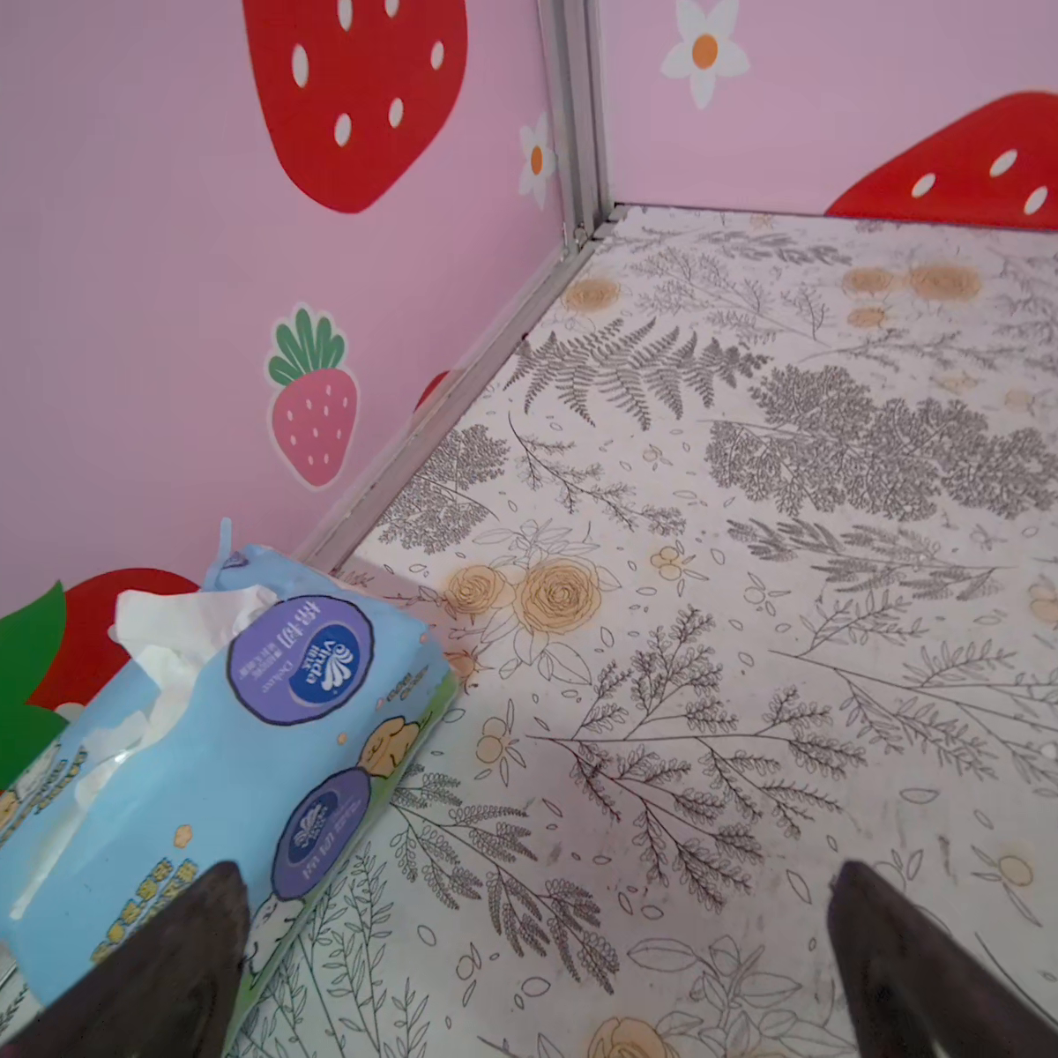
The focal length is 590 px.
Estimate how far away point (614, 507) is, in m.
0.299
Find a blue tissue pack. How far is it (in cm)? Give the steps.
Position in the image: (275, 765)
Edges: (103, 690), (318, 892)
Apparent span = √((318 - 103)² + (892 - 690)²) = 295 px
Actual span ≈ 9.5 cm
Distance = focal length · actual span / apparent span = 590 · 9.5 / 295 = 19.0 cm
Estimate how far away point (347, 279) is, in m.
0.349
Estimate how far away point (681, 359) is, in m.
0.361
